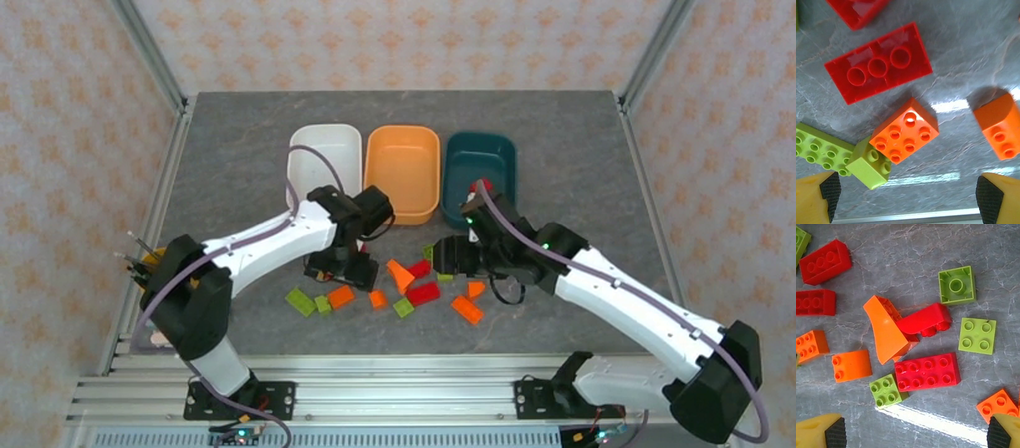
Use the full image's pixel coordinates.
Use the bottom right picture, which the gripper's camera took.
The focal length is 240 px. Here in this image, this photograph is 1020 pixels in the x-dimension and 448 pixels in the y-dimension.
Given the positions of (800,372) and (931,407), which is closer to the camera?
(931,407)

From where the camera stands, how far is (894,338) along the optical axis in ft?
0.783

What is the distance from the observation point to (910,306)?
0.266 meters

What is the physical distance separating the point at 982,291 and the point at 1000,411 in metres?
0.117

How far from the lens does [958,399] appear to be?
0.243 metres

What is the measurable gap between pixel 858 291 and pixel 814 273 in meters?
0.061

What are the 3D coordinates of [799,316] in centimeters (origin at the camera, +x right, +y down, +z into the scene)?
(-15.3, -2.8, 33.7)

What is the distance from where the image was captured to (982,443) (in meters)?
0.232

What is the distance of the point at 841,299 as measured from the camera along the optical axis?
1.004 ft

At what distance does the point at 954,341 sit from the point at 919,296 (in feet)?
0.203

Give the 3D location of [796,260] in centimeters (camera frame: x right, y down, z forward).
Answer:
(-15.2, -10.4, 32.6)

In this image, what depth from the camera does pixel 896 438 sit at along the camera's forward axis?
0.272 meters

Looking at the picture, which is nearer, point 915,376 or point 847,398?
point 915,376

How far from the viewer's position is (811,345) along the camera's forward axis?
0.985ft

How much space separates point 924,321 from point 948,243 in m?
0.091

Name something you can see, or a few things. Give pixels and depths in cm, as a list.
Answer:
- green square (887, 390): 25.5 cm
- red brick (927, 372): 23.7 cm

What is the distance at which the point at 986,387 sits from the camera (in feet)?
0.758
